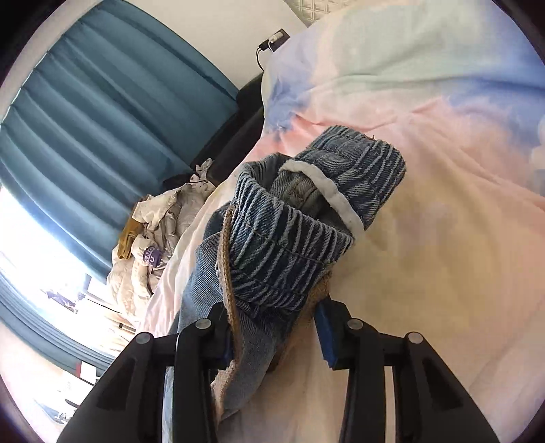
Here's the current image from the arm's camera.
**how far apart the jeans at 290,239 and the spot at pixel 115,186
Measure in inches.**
57.6

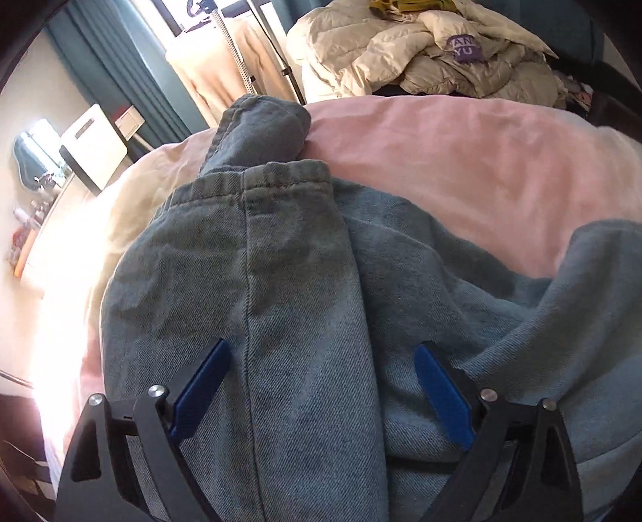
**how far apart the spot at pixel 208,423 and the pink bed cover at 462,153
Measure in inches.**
9.1

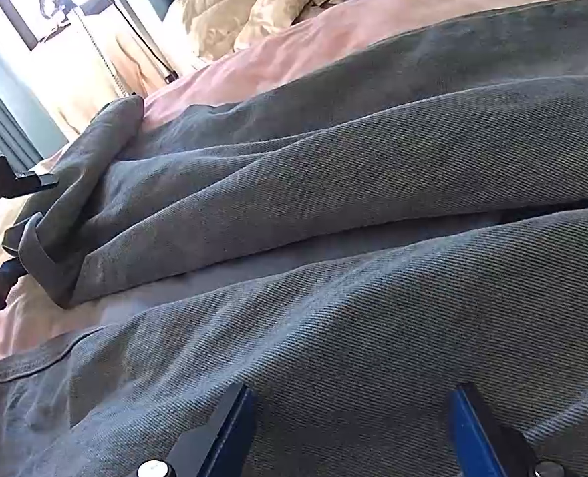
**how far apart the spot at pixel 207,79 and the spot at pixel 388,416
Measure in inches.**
16.0

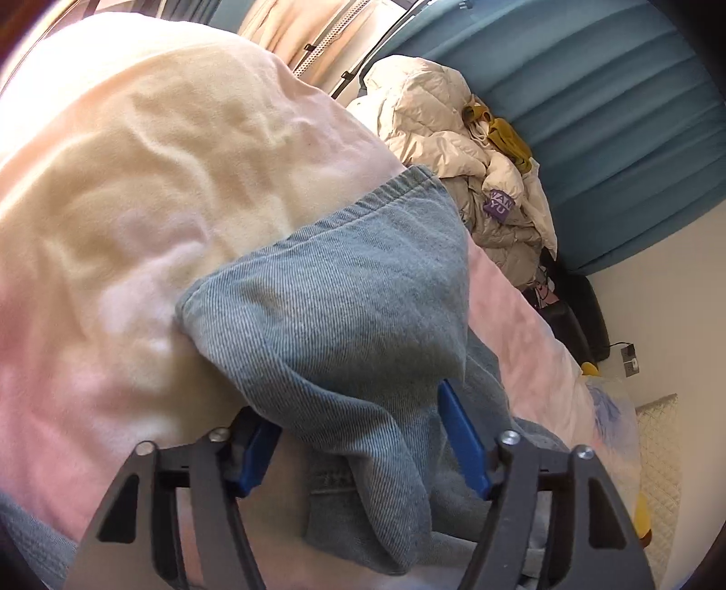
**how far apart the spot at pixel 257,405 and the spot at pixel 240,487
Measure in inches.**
1.0

